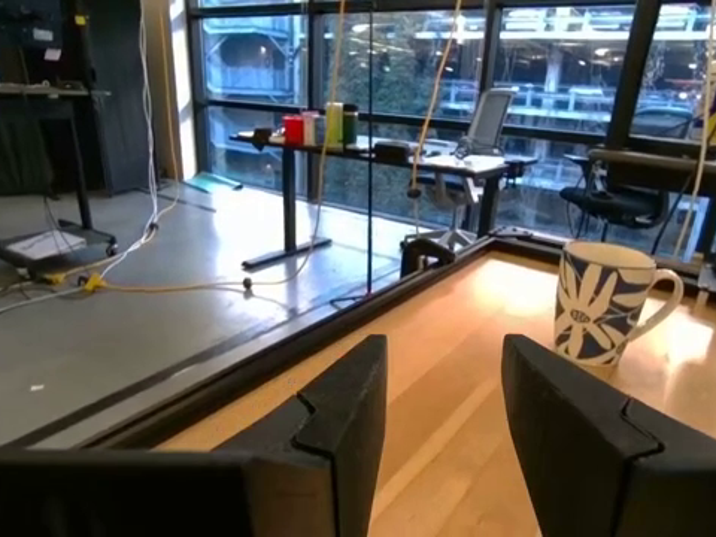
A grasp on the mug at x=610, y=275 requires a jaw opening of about 114 mm.
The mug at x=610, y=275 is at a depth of 437 mm.
